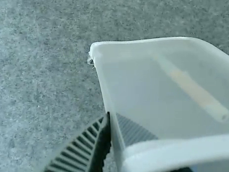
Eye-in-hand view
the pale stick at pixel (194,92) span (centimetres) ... 7.9
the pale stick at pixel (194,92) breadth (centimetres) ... 1.3
